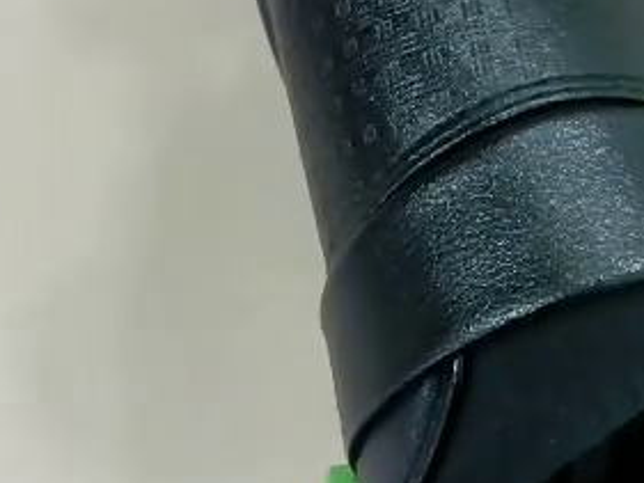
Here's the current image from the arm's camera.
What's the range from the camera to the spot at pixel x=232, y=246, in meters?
0.301
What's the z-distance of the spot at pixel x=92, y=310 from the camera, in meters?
0.306
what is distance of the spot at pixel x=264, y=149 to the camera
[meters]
0.291
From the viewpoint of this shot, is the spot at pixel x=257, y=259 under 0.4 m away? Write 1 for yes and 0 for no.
1
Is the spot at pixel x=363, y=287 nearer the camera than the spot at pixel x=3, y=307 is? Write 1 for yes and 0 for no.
1
